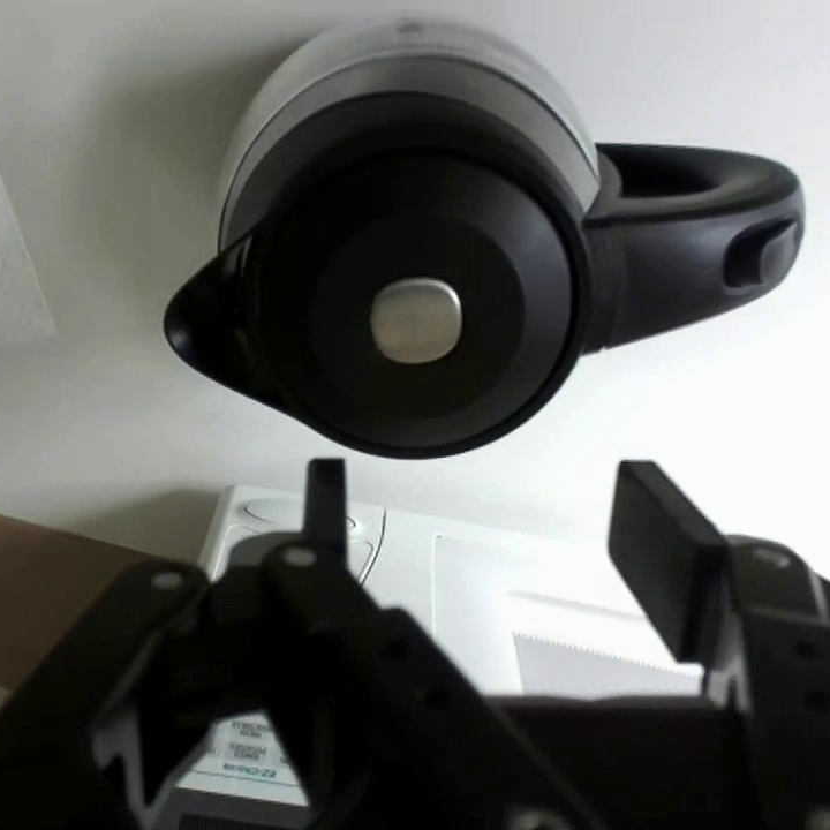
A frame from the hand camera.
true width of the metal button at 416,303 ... 1.0 in
